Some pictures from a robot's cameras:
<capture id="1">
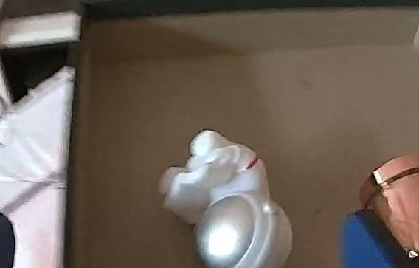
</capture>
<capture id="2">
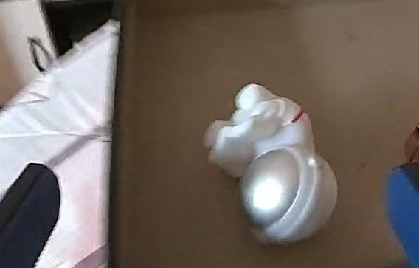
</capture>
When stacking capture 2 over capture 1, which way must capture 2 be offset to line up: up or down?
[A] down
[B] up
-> A
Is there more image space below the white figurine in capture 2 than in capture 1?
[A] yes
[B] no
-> A
